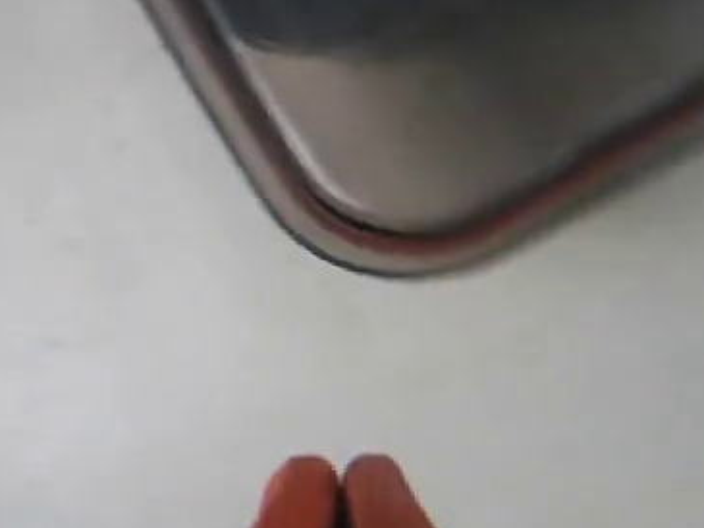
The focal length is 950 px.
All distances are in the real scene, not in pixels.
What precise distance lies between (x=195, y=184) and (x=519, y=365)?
0.367 feet

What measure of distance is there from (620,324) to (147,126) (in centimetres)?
15.4

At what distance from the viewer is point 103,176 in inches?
11.67

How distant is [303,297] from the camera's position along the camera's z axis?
0.286 meters

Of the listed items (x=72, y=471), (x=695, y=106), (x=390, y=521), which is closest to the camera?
(x=390, y=521)

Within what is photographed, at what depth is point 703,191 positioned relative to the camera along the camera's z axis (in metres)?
0.270

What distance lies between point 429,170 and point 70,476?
0.479ft

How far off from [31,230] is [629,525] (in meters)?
0.201

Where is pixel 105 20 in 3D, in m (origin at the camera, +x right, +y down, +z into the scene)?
(-0.077, -0.076, 0.298)

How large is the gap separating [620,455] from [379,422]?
6.9 centimetres

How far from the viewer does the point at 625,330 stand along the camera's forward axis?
0.894 ft

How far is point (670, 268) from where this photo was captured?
271 millimetres

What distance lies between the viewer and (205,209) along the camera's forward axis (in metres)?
0.291

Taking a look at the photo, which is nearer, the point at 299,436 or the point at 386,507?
the point at 386,507

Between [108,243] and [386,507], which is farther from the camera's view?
[108,243]

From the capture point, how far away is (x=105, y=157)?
29.6 cm

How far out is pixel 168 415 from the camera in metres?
0.291

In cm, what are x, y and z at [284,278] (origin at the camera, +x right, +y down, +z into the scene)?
(-2.0, 0.4, 28.7)

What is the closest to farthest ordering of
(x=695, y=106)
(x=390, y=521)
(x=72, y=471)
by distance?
(x=390, y=521)
(x=695, y=106)
(x=72, y=471)

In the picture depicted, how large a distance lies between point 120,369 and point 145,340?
0.040 feet

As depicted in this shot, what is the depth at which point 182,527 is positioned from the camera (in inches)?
11.41

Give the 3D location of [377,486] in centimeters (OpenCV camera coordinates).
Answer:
(0.3, 2.5, 10.5)

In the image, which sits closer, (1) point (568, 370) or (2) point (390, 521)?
(2) point (390, 521)
